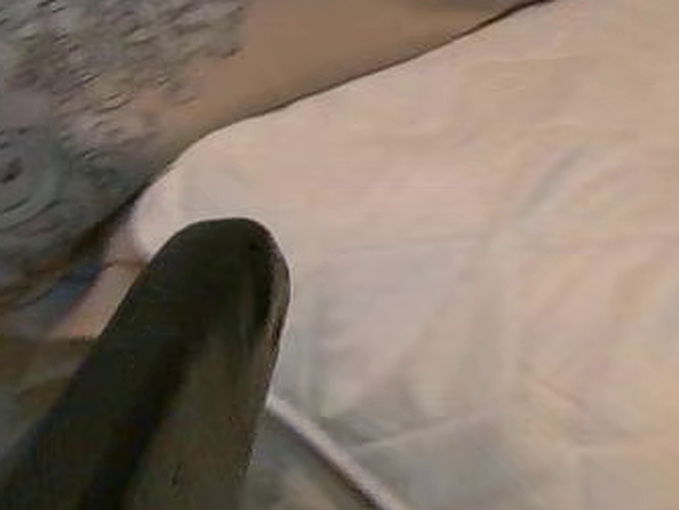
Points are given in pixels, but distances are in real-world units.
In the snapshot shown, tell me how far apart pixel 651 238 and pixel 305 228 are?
0.622 ft

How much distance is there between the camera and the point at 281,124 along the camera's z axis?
0.57 meters

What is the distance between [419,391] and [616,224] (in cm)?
13.7

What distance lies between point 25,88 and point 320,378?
268 millimetres

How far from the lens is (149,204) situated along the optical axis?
1.746 ft

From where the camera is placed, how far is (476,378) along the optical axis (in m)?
0.35

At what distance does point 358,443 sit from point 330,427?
0.02m

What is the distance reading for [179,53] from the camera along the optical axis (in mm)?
563

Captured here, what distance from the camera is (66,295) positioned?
0.59 metres

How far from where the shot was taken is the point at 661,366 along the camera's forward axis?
328 mm

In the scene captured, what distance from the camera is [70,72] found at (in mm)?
533

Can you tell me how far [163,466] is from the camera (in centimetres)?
6.9

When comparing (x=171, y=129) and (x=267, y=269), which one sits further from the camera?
(x=171, y=129)

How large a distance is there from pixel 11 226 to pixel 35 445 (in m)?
0.52

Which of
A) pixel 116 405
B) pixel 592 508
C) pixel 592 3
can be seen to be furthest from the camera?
pixel 592 3

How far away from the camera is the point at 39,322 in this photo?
1.981 ft

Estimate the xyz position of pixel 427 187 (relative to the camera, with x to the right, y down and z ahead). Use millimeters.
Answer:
(51, -38, 473)

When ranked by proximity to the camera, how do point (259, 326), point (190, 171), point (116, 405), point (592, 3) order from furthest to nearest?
point (592, 3) → point (190, 171) → point (259, 326) → point (116, 405)

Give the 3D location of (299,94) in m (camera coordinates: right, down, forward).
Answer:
(-0.028, -0.116, 0.604)

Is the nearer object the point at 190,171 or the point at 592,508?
the point at 592,508

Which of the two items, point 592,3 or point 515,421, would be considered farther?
point 592,3

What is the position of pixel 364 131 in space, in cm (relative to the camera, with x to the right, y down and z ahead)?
(1.7, -8.1, 54.3)

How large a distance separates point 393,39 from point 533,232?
0.27 metres
